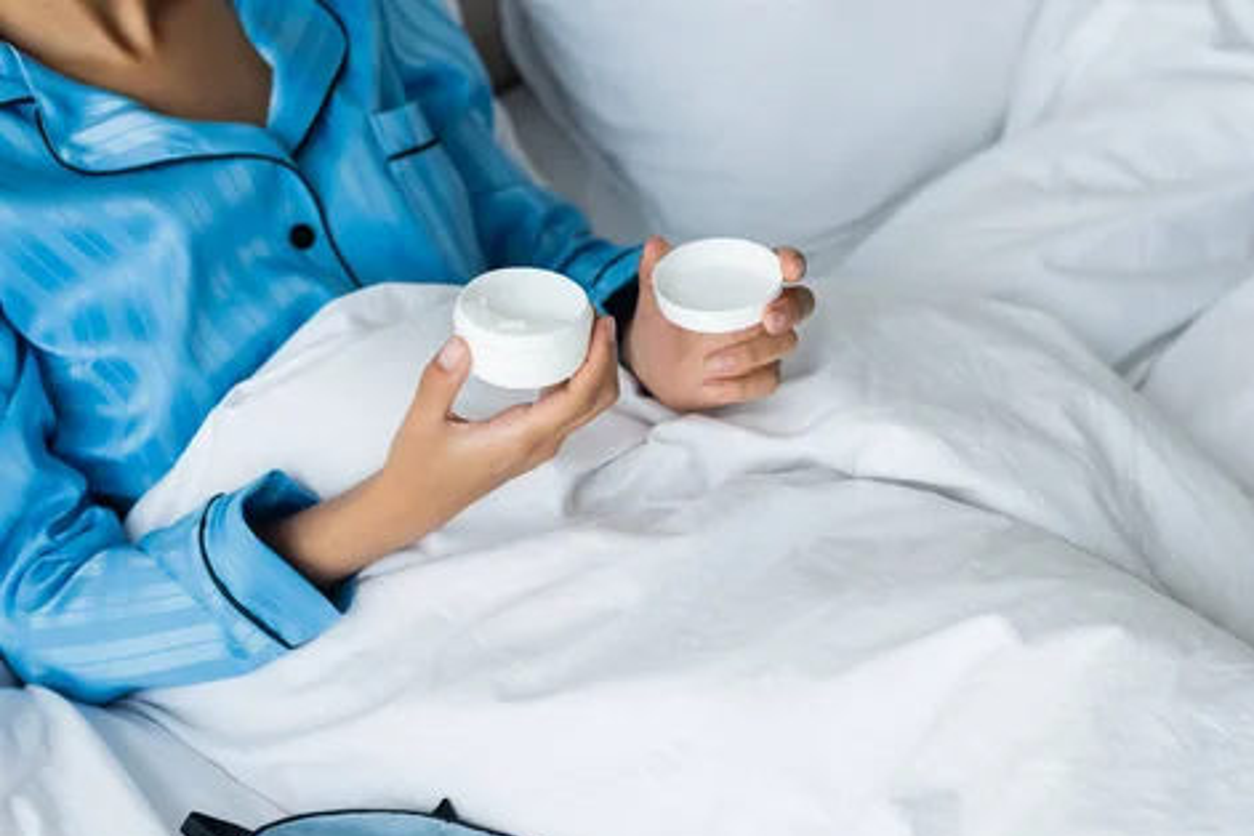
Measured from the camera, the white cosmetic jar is 117.7 cm away.
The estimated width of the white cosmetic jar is 6.3 cm.
